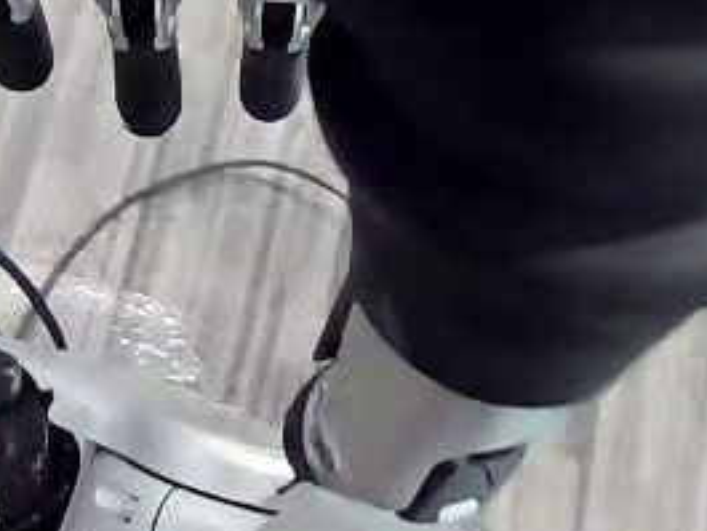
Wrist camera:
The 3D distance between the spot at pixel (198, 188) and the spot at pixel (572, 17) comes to 22.7 inches.
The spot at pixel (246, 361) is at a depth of 25.0 inches.
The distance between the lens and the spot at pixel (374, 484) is 8.5 inches.
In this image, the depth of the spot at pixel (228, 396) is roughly 24.7 inches.
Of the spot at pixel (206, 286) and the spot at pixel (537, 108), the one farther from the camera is the spot at pixel (206, 286).
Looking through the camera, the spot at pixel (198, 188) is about 24.8 inches away.
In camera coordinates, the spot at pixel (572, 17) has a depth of 2.8 inches.
